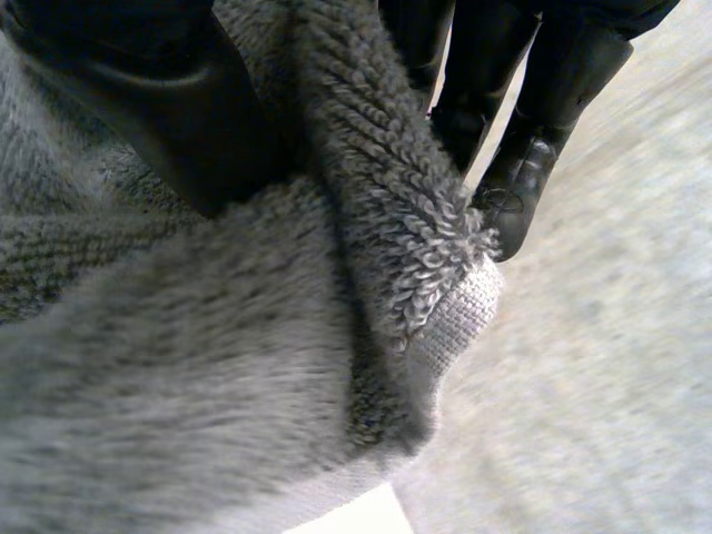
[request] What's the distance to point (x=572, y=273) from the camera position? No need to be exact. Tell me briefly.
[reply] Somewhere near 0.62m.
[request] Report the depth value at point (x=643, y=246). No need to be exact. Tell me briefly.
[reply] 0.58m or so.
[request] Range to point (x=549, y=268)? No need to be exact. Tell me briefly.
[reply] About 0.63m from the camera.
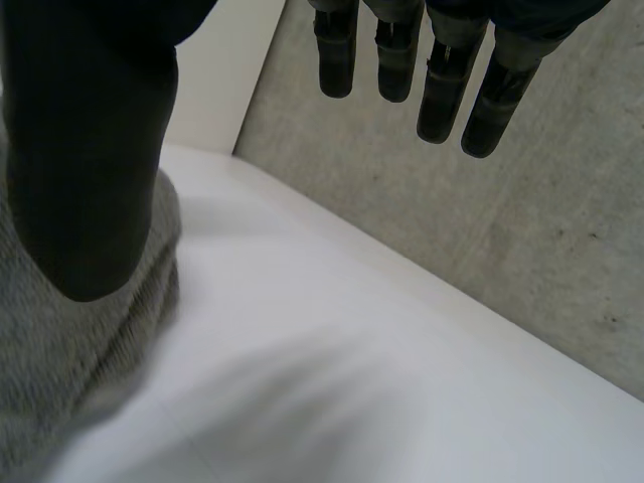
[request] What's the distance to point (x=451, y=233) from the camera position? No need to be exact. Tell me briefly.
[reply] Somewhere near 0.66m.
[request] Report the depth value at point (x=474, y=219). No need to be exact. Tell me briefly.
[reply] 0.64m or so.
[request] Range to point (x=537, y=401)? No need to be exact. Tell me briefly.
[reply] About 0.41m from the camera.
